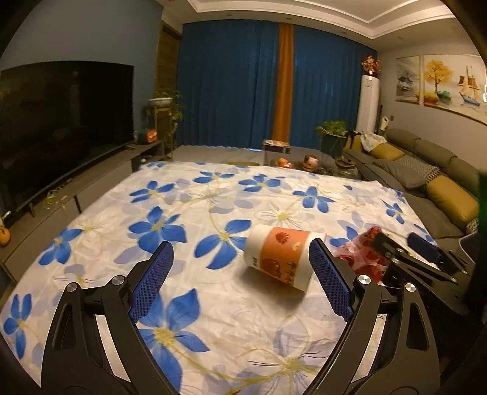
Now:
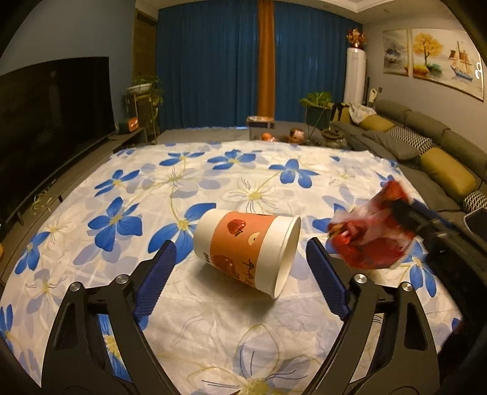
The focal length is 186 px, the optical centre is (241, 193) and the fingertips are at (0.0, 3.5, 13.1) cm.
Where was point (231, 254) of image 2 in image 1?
[278, 257]
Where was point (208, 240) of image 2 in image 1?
[259, 247]
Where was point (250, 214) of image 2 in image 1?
[290, 229]
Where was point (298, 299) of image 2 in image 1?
[321, 297]
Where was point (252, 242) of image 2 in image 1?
[296, 248]
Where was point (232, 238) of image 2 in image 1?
[279, 245]
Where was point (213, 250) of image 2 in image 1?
[263, 254]
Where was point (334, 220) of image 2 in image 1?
[347, 240]
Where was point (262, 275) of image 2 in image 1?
[299, 275]
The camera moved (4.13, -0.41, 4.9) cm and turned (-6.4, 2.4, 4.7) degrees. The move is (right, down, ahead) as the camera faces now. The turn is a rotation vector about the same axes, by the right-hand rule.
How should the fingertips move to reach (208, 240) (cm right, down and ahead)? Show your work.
Match in image 1: (259, 247)
Lens distortion: small
Without the rotation = (259, 247) rotated by (6.4, -2.4, -4.7) degrees = (254, 224)
Disparity in x = 254 − 208 = 46 px
Pixels from centre = 254 − 241 = 13 px
Depth = (focal length × move right − pixels from centre × move ahead) ÷ disparity = (186 × 4.13 − 13 × 4.9) ÷ 46 = (768.18 − 63.7) ÷ 46 = 704.48 ÷ 46 = 15.3 cm
Right of the camera = (x − centre x) × depth ÷ focal length = (208 − 241) × 15.3 ÷ 186 = -2.7 cm
Down from the camera = (y − centre y) × depth ÷ focal length = (240 − 193) × 15.3 ÷ 186 = 3.9 cm
Offset = (right, down, depth) − fingertips = (-2.7, 3.9, 15.3) − (0.0, 3.5, 13.1) = (-2.7, 0.4, 2.2) cm
If I closed now, would that point be between the fingertips? no
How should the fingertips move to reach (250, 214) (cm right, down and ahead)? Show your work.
Match in image 1: (290, 229)
Lens distortion: too large to triangulate
Depth by eye ≈ 15.3 cm
Right of the camera = (x − centre x) × depth ÷ focal length = (250 − 241) × 15.3 ÷ 186 = 0.7 cm
Down from the camera = (y − centre y) × depth ÷ focal length = (214 − 193) × 15.3 ÷ 186 = 1.7 cm
Offset = (right, down, depth) − fingertips = (0.7, 1.7, 15.3) − (0.0, 3.5, 13.1) = (0.7, -1.8, 2.2) cm
If I closed now, would that point be between the fingertips? no
